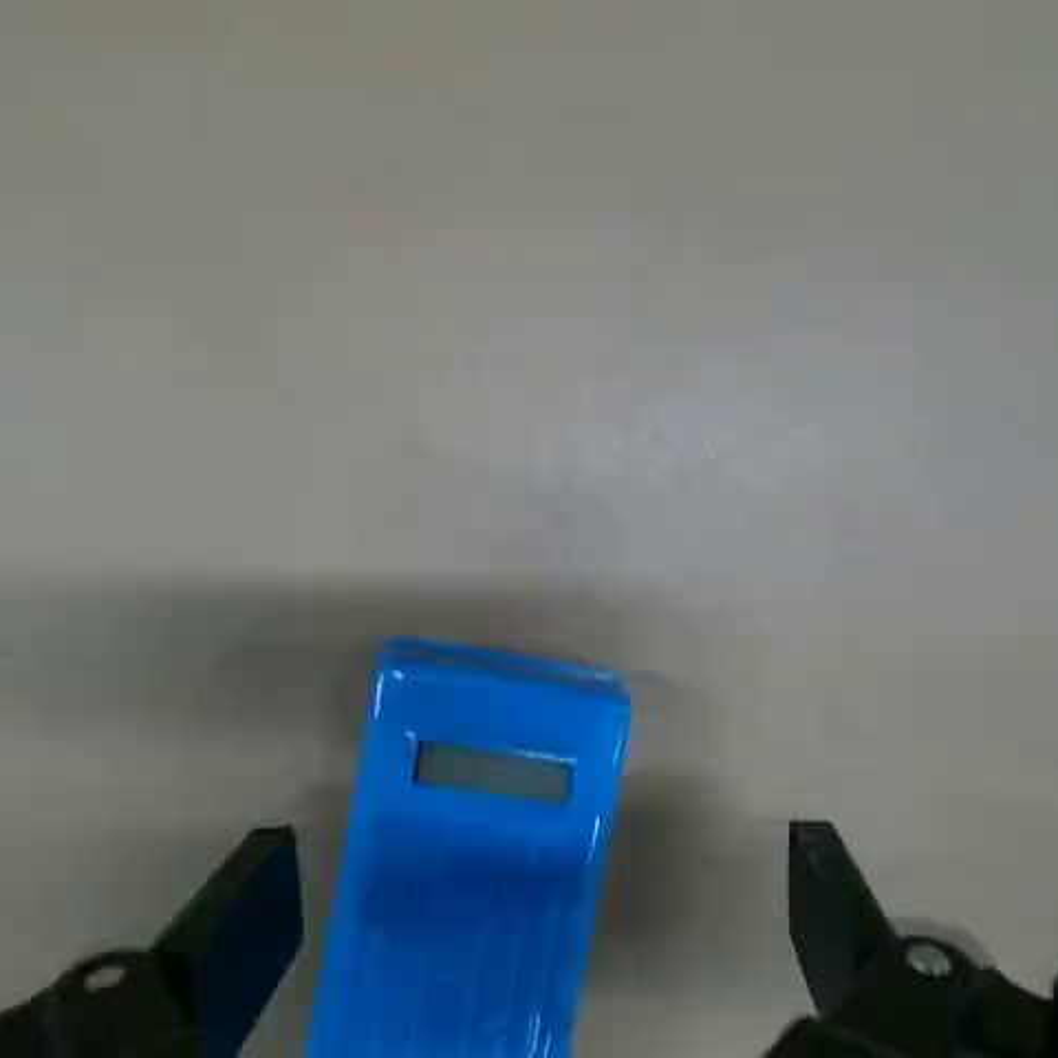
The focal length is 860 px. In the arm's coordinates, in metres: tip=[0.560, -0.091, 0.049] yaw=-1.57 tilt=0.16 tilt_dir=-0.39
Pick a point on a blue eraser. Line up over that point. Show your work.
Blue eraser: at (470, 860)
Where the gripper would land: (551, 810)
Error right in the image ~ -0.016 m
Error up in the image ~ -0.009 m
Image right, in the arm's axes = (cos(yaw), sin(yaw)) = (cos(-1.57), sin(-1.57)) = (0.001, -1.000)
Image up, in the arm's axes = (-sin(yaw), cos(yaw)) = (1.000, 0.001)
Move = error right * image right + error up * image up = -0.016 * (0.001, -1.000) + (-0.009) * (1.000, 0.001) = (-0.009, 0.016) m
Target = tip + move = (0.560, -0.091) + (-0.009, 0.016) = (0.551, -0.075) m
Distance to move = sqrt((-0.009)**2 + 0.016**2) = 0.018 m
Lined up to begin with (within 0.02 m)? 0.018 < 0.02, so yes
